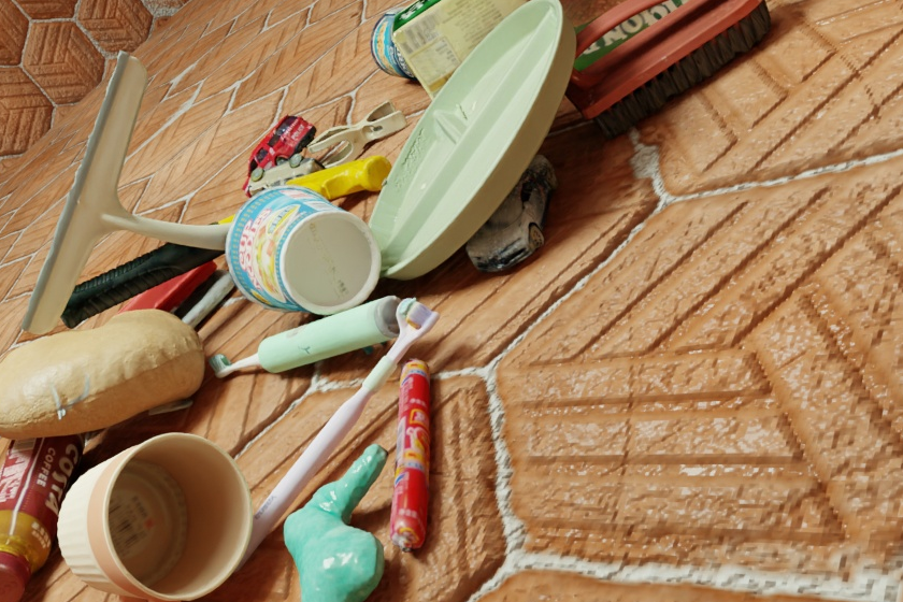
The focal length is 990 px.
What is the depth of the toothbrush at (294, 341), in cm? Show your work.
Edges: (215, 375), (397, 315)
Actual span across the view: about 13.3 cm
Span in pixels = sqrt((397 - 215)^2 + (375 - 315)^2) = 192 px
Depth = focal length * actual span / span in pixels = 990 * 13.3 / 192 = 68.6 cm
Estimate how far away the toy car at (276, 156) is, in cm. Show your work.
Edges: (245, 194), (321, 165)
Actual span across the view: about 8.5 cm
Span in pixels = sqrt((321 - 245)^2 + (194 - 165)^2) = 81 px
Depth = focal length * actual span / span in pixels = 990 * 8.5 / 81 = 103.9 cm
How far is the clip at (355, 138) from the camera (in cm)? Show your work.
Edges: (306, 156), (401, 112)
Actual span across the view: about 10.4 cm
Span in pixels = sqrt((401 - 306)^2 + (156 - 112)^2) = 105 px
Depth = focal length * actual span / span in pixels = 990 * 10.4 / 105 = 98.1 cm
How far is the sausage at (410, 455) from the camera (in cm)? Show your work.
Edges: (420, 360), (406, 551)
Actual span across the view: about 10.2 cm
Span in pixels = sqrt((420 - 406)^2 + (551 - 360)^2) = 192 px
Depth = focal length * actual span / span in pixels = 990 * 10.2 / 192 = 52.6 cm
